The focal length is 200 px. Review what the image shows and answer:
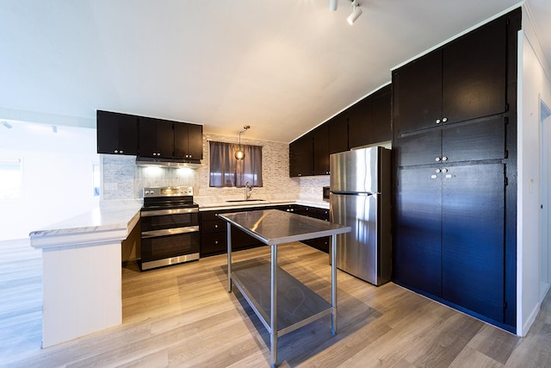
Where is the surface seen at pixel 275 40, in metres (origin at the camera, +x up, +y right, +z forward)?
(1.45, 0.00, 2.07)

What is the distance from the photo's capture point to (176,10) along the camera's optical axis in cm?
167

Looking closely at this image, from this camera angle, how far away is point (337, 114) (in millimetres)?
3750

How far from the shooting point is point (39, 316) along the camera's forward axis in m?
1.94

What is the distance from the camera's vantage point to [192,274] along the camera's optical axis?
2816mm

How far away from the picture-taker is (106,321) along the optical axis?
1.77 meters

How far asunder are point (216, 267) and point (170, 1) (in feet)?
9.97

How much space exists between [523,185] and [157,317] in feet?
11.1

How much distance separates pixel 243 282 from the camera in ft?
7.13

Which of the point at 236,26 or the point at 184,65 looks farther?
the point at 184,65

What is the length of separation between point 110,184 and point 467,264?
15.2 ft

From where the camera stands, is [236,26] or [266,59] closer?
[236,26]

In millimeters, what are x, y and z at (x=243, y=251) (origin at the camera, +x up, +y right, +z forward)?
(-1233, -593, 3746)

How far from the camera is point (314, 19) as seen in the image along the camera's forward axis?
185cm

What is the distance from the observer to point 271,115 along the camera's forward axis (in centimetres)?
359

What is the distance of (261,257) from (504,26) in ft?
12.3

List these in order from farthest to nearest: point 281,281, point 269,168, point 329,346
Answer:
point 269,168 → point 281,281 → point 329,346

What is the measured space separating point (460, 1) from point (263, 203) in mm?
3412

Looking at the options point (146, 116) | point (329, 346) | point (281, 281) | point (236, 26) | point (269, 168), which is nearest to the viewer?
point (329, 346)

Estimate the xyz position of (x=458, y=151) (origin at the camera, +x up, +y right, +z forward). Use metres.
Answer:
(0.32, 1.78, 1.99)

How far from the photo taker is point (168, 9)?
5.43 feet

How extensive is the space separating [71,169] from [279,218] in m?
6.20

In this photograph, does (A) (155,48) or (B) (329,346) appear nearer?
(B) (329,346)
